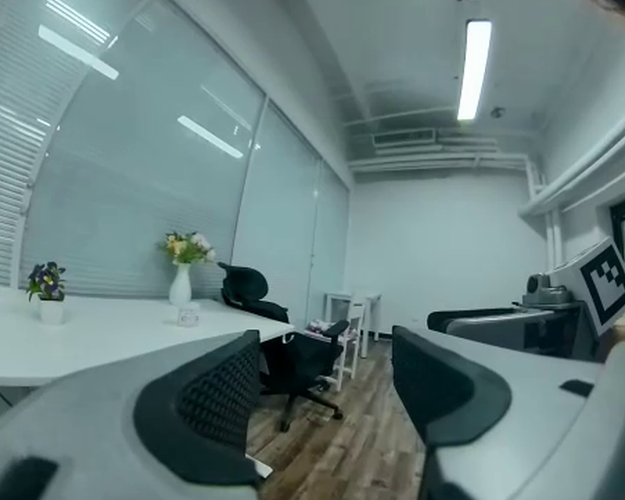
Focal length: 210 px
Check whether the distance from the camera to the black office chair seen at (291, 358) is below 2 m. Yep
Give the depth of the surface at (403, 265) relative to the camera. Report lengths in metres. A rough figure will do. 2.9 m
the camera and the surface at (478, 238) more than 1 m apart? Yep
